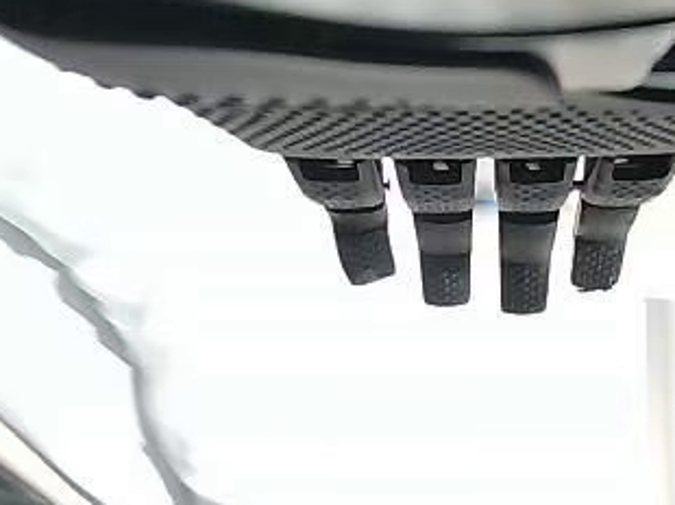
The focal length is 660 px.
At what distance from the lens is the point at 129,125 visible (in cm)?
28.7

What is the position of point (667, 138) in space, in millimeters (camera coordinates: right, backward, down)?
(36, -71, -13)

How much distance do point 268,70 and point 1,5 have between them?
0.018 metres

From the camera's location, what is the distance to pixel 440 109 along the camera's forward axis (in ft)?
0.224

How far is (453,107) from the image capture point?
2.65 inches

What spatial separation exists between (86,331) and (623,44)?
0.966 feet

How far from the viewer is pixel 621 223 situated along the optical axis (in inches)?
5.71

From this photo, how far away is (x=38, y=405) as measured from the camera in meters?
0.321

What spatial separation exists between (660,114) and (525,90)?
15 millimetres

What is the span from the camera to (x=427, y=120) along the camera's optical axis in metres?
0.072

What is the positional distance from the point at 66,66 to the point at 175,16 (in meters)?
0.012

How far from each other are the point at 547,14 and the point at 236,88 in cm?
2.9

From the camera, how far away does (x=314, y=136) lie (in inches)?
3.18

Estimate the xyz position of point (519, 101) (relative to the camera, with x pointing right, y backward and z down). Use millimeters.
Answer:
(17, -65, -15)

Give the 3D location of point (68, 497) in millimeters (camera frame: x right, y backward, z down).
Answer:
(-134, -362, 125)

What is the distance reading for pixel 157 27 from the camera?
0.057 meters

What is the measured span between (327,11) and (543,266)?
13.1 centimetres

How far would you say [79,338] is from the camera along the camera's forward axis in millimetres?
314
